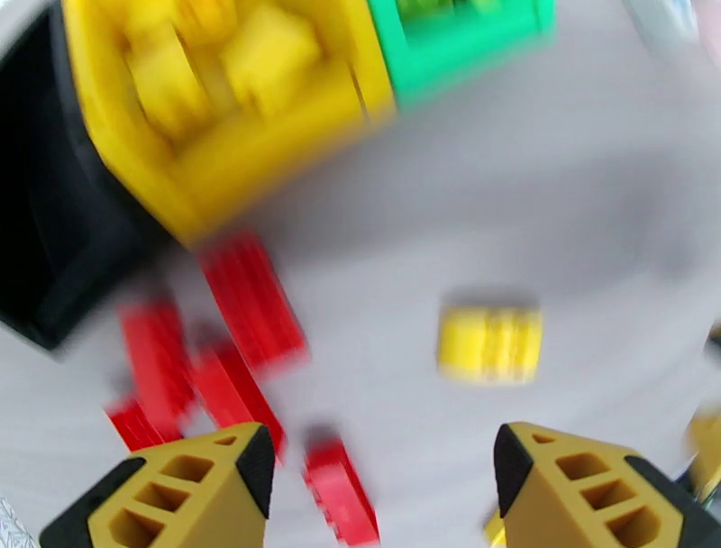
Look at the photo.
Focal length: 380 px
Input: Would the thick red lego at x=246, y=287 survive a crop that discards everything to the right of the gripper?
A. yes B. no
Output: A
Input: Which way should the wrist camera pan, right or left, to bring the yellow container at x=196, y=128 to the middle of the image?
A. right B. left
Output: B
